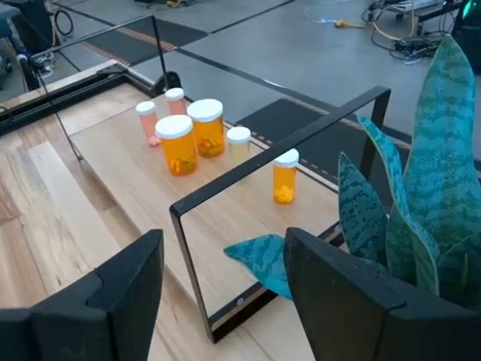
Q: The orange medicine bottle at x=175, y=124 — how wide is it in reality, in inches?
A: 1.5 in, roughly.
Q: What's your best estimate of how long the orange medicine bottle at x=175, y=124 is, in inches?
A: 3.0 in, roughly.
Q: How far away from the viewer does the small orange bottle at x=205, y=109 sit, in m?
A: Looks like 0.414 m.
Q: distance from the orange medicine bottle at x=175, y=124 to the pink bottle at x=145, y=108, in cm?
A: Straight line: 7.9 cm.
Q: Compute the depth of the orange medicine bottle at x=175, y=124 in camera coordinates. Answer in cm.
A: I'd estimate 39.4 cm.
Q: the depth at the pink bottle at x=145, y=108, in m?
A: Depth: 0.451 m.
